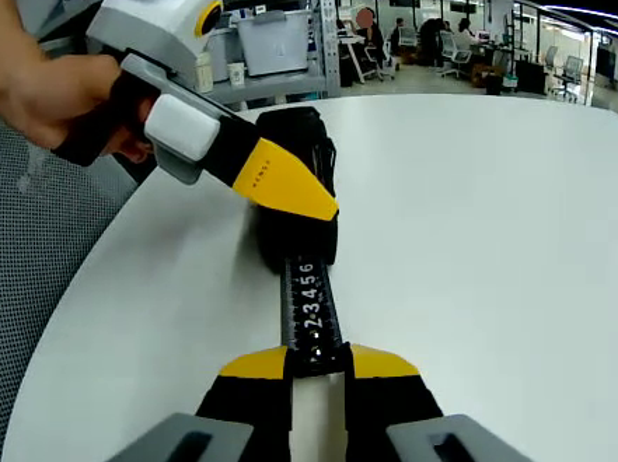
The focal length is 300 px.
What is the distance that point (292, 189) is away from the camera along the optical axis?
14.5cm

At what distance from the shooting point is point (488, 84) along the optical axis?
3.29 metres

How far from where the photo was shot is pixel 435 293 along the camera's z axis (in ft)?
0.51

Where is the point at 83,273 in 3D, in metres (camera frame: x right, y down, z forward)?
(-0.192, 0.041, 0.197)

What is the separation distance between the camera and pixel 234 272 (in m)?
0.19

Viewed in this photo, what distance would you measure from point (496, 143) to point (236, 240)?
0.33 metres

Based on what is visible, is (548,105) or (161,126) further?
(548,105)

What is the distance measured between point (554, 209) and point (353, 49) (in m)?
4.30

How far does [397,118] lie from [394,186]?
0.667 ft

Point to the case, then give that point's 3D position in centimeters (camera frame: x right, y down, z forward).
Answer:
(296, 237), at (-0.7, 0.4, 16.4)

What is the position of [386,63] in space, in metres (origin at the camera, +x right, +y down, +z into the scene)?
(1.135, -2.480, 3.791)

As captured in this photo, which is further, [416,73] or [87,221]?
[416,73]

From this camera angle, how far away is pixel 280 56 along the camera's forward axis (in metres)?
1.02

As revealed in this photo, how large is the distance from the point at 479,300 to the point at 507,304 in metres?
0.02

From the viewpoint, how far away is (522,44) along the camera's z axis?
3426 mm

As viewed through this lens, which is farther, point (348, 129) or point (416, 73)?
point (416, 73)

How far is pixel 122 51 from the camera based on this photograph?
0.12 m

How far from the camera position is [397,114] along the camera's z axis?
0.42 metres
